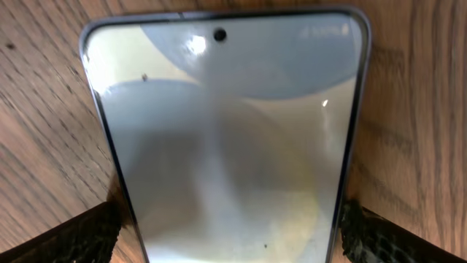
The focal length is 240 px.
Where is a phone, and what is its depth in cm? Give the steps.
Location: (227, 131)
Edges: (109, 143), (353, 133)
Size in pixels = sqrt((353 - 109)^2 + (143 - 133)^2) = 244 px
Real size ≈ 7.5 cm
Depth = focal length * real size / size in pixels = 240 * 7.5 / 244 = 7.4 cm
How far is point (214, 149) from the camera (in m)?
0.073
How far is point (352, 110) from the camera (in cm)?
6.7
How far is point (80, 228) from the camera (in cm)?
7.4
